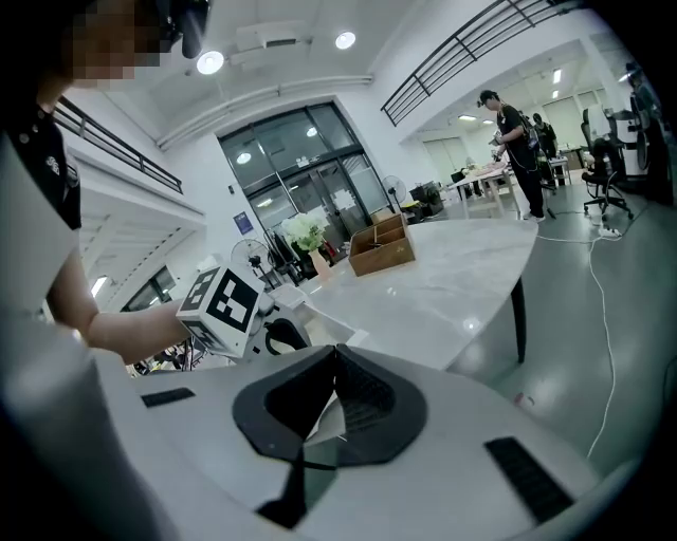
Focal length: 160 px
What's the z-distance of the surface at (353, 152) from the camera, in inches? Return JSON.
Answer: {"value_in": 156.1}
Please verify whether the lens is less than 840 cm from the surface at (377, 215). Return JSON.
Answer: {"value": true}
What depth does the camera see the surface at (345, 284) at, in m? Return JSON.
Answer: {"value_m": 0.523}
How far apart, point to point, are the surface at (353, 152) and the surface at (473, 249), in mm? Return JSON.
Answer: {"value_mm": 4859}
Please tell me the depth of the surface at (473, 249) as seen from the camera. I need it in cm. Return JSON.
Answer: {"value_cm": 32.2}
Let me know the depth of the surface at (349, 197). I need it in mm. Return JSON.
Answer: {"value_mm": 4072}
